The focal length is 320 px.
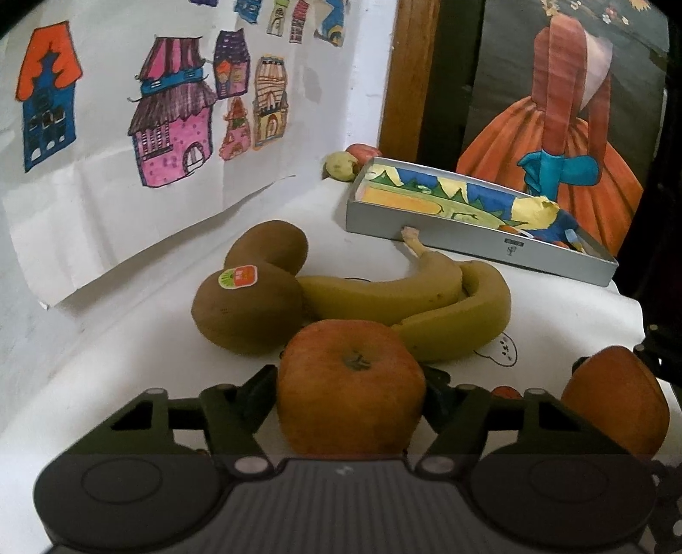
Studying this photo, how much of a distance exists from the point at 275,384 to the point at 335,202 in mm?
332

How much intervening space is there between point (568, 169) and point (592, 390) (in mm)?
828

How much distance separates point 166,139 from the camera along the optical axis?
18.6 centimetres

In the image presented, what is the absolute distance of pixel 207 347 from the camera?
0.177 metres

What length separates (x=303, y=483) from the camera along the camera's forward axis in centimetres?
5.0

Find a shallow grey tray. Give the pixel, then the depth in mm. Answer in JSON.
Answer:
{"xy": [470, 238], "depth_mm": 316}

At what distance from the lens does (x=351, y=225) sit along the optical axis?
1.109 feet

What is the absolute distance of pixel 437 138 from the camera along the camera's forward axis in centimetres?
74.1

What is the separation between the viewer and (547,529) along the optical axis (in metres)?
0.032

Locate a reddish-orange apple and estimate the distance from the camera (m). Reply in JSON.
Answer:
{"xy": [348, 409], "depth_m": 0.098}

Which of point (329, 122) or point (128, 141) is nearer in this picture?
point (128, 141)

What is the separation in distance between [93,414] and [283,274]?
0.444 feet

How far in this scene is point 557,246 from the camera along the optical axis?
0.969ft

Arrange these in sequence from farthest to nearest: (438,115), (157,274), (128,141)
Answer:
(438,115), (157,274), (128,141)

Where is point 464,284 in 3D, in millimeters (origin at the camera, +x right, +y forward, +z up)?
(100, 245, -5)

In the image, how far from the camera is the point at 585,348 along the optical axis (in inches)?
8.48

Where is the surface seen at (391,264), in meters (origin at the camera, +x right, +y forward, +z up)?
(0.047, 0.294, 0.012)

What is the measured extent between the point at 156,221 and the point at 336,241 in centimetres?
17.6

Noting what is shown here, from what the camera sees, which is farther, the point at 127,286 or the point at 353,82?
the point at 353,82
